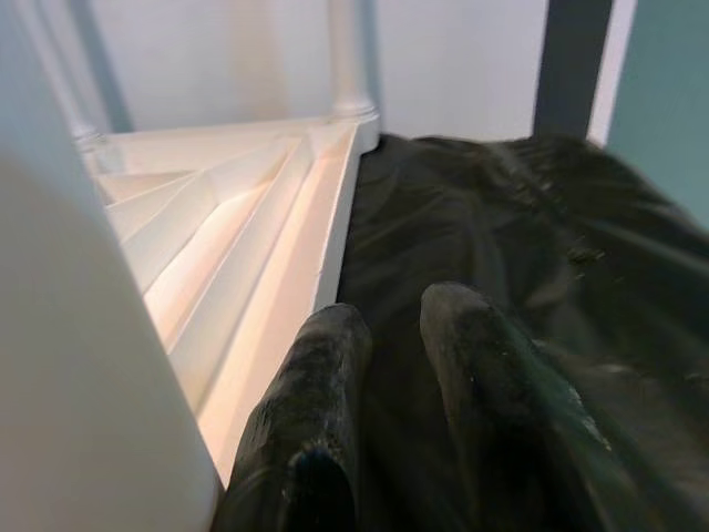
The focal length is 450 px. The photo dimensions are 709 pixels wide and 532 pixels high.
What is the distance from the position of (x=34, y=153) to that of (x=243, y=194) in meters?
0.302

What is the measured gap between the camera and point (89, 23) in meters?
0.513

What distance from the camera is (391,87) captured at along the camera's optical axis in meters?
0.521

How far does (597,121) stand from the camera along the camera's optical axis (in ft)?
1.751

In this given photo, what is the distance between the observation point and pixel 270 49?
1.741 ft

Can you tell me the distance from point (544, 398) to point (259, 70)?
1.837 feet

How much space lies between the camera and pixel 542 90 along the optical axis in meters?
0.522

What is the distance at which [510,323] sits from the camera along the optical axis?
0.076 metres

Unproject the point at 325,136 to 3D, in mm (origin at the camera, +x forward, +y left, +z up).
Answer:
(411, 27, 113)

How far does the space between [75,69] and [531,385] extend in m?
0.627

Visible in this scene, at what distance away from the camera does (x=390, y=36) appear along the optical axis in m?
0.498

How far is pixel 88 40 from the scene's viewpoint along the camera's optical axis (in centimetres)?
51.5

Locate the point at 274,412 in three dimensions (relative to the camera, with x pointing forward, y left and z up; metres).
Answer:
(0.061, 0.011, -0.021)

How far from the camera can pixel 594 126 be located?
0.536 m

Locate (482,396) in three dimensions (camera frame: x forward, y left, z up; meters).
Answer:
(0.063, -0.018, -0.019)

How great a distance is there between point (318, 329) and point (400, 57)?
0.494 m
